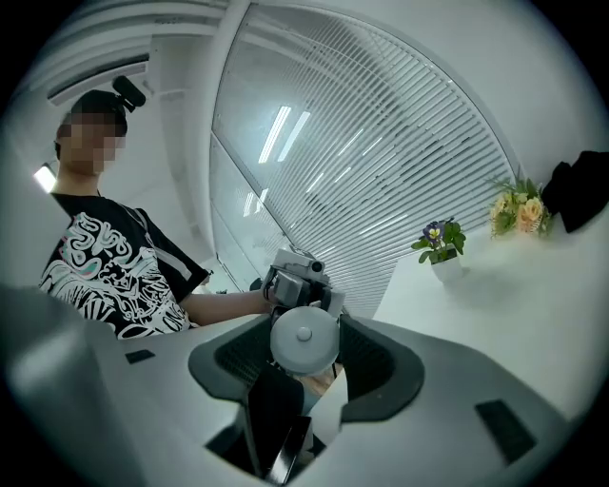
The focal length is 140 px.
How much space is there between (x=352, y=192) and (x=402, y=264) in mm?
350

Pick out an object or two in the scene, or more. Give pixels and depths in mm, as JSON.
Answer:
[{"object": "tape measure", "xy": [304, 340], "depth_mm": 95}]

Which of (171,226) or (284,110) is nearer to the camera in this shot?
(284,110)

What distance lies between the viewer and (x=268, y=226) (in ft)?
3.58

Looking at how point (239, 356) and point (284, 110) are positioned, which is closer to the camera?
point (239, 356)

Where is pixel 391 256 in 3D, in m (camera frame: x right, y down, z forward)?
(0.383, 0.059, 0.580)

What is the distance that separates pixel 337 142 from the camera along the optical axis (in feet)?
1.64

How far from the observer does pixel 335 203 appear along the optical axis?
649mm

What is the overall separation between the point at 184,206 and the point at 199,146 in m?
1.49

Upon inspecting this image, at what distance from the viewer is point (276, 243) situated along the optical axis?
1128 millimetres

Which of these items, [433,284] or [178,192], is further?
[178,192]

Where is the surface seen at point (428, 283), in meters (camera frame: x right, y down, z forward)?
(0.329, 0.109, 0.306)

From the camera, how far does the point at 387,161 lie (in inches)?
16.80

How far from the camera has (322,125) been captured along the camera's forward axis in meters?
0.49

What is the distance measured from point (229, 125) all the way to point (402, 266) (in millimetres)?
1392

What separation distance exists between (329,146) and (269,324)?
2.107 ft

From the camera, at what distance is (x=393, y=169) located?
428 mm

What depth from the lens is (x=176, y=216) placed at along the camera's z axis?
2.15m
